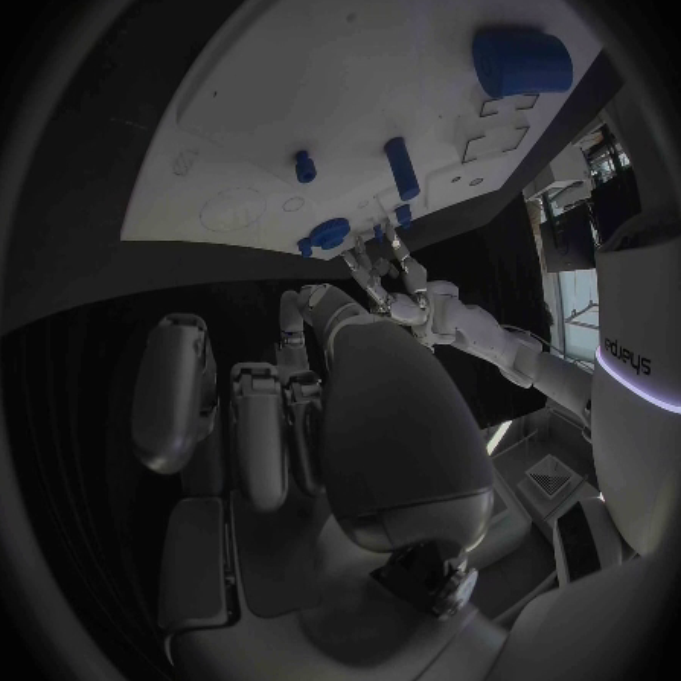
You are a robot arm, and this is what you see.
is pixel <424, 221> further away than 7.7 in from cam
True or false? True
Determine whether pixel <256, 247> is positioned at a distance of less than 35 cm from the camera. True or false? True
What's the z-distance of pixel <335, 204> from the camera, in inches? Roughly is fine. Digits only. 9
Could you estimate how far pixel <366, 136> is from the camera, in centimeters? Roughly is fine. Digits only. 11
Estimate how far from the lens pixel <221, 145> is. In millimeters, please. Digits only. 78
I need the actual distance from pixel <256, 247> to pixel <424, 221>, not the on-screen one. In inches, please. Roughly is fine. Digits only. 14
